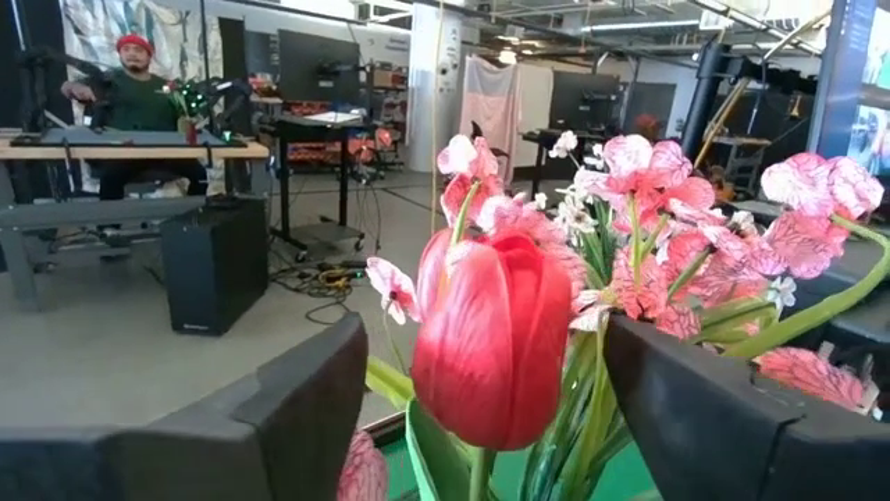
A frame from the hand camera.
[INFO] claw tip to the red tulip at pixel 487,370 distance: 1.1 cm
